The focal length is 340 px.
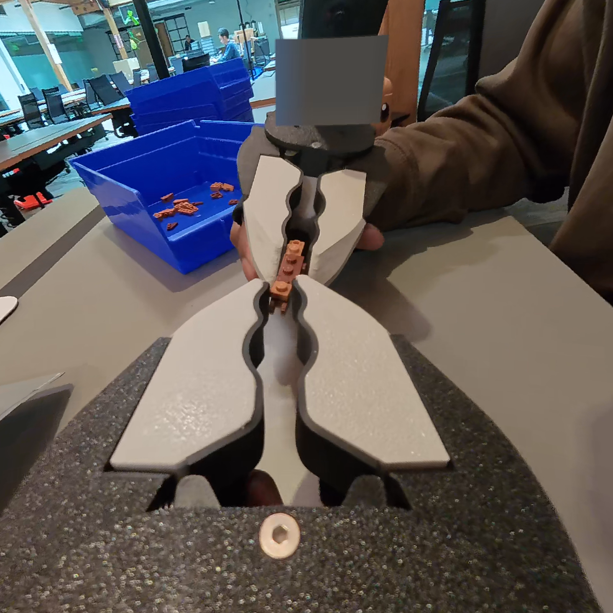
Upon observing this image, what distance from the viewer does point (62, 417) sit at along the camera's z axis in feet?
0.776

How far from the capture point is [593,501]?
6.53 inches

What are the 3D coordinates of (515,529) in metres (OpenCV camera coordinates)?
(0.033, 0.035, 0.057)

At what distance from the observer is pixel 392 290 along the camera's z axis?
0.997ft

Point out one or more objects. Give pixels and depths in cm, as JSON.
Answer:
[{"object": "brown sleeve", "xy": [468, 166], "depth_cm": 34.9}, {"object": "blue bin", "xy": [143, 205], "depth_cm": 30.5}, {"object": "grey table", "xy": [491, 339], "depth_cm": 24.7}]

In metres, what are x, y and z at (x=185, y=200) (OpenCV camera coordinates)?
(-0.197, -0.172, 0.525)

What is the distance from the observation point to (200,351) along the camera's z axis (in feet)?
0.290

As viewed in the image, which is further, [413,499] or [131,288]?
[131,288]

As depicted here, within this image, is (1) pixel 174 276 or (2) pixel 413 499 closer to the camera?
(2) pixel 413 499

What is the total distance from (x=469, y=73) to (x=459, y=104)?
623 millimetres

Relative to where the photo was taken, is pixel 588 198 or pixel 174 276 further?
pixel 174 276

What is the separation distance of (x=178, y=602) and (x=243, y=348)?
0.055 meters

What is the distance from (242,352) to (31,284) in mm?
463

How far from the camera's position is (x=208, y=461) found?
6.4 cm

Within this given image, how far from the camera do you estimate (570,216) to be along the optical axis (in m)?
0.288

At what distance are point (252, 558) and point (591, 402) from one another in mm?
230

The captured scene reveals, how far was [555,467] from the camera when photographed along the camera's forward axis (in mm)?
178

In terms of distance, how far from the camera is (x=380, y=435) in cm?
7.0
